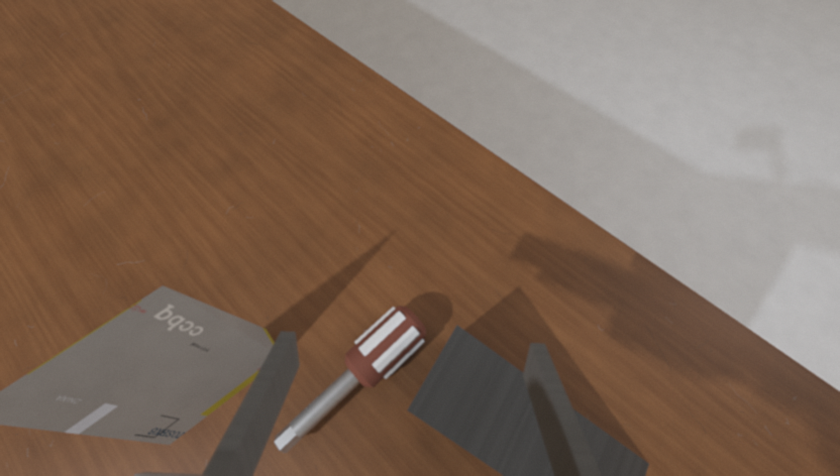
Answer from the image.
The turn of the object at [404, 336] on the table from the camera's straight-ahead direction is 51°.
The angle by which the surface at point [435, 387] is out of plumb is 68°.
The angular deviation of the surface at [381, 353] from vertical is 83°.
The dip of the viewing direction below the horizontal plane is 66°.
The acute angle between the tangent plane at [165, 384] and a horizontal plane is 77°.
